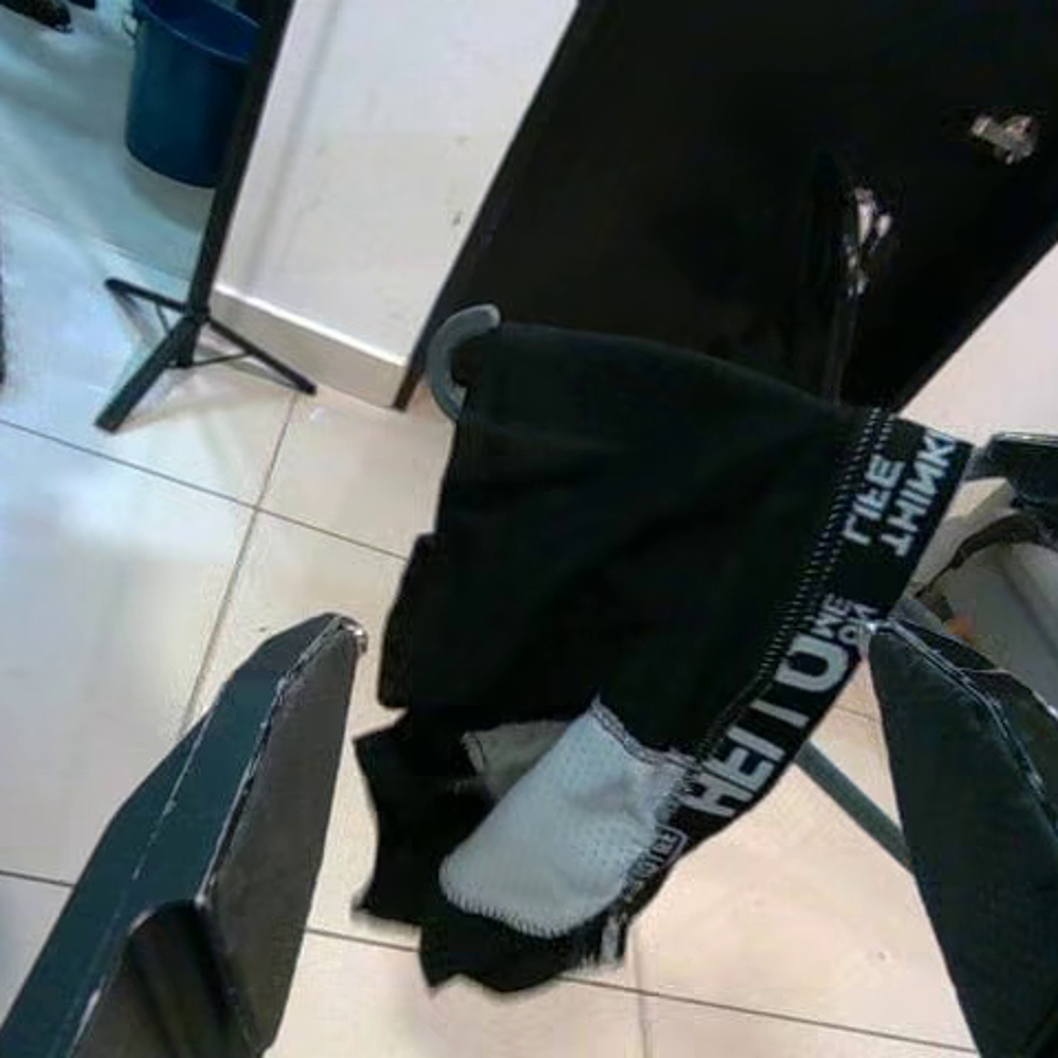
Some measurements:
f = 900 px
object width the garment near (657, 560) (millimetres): 151
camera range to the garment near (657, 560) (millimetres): 272
